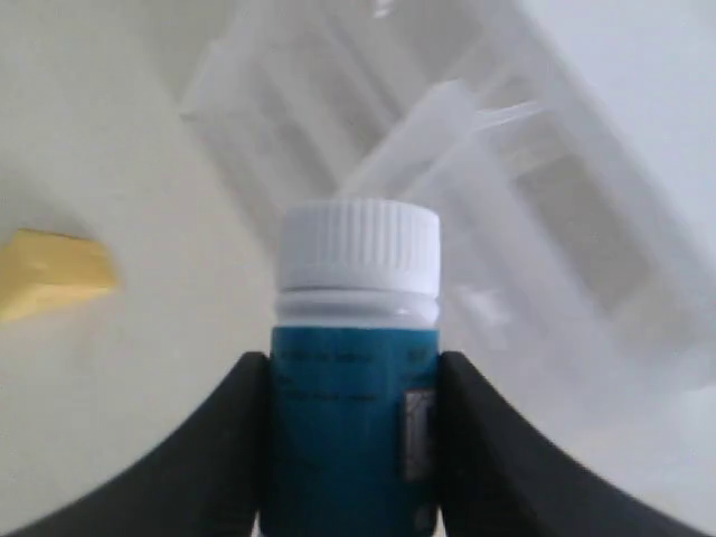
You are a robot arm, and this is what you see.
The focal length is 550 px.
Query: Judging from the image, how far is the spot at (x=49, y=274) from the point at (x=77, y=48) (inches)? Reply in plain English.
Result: It's about 8.1 inches.
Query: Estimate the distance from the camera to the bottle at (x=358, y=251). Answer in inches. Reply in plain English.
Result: I'd say 4.0 inches.
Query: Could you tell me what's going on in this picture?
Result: A gripper with dark fingers holds a blue-labelled bottle with a white cap above a pale surface, with a clear divided container and a small yellow object blurred behind it.
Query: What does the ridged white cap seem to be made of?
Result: Plastic, by the look of it.
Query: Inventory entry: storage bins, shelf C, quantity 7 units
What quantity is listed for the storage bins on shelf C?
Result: The entry lists 7 units.
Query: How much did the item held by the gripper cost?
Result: Can't tell from the photo.
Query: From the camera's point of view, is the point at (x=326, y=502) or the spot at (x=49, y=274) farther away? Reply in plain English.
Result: The spot at (x=49, y=274) is deeper.
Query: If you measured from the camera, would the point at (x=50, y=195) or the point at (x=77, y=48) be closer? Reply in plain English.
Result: The closer one is the point at (x=50, y=195).
